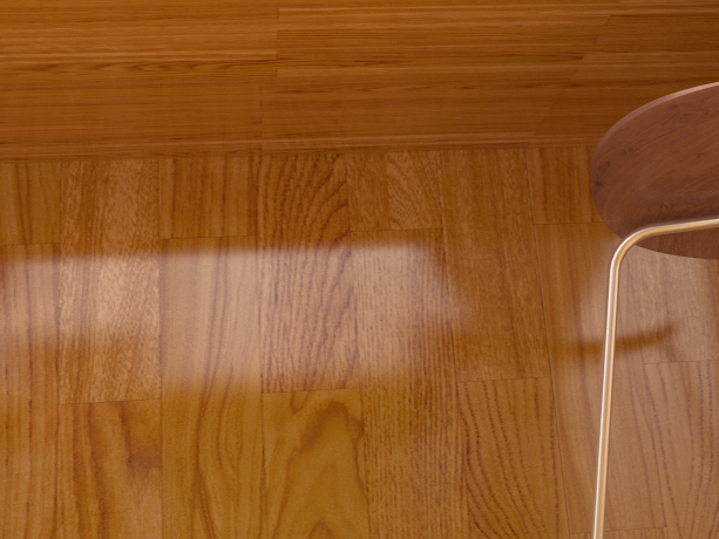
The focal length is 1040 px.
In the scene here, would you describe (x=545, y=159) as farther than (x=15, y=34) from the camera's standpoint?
Yes

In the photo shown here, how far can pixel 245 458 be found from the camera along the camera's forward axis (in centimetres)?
121

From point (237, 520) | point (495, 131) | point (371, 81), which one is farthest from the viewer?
point (495, 131)

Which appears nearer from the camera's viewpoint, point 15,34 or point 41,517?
point 15,34

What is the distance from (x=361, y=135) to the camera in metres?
1.27

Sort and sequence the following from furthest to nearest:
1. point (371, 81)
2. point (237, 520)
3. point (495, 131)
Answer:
point (495, 131) → point (237, 520) → point (371, 81)

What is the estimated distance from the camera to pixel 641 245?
102cm

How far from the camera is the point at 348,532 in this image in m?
1.20

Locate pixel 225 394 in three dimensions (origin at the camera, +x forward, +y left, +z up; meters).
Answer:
(1.23, 0.16, -0.15)

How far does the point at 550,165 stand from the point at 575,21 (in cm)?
35

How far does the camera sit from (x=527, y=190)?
1.33 m

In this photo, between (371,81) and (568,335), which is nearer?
(371,81)

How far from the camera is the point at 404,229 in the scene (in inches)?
51.3

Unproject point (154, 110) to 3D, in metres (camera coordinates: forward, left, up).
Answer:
(1.16, 0.23, 0.18)

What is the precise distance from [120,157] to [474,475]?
0.58m

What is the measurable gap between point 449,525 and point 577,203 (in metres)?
0.44

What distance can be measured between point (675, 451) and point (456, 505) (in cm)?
28

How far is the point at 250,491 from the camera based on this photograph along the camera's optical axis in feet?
3.96

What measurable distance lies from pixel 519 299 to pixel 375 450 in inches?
10.2

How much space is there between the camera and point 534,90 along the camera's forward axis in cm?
117

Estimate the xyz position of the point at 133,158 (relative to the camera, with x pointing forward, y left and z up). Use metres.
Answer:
(1.29, 0.28, 0.14)

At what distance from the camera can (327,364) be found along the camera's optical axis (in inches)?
49.3

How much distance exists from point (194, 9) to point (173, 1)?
23 millimetres
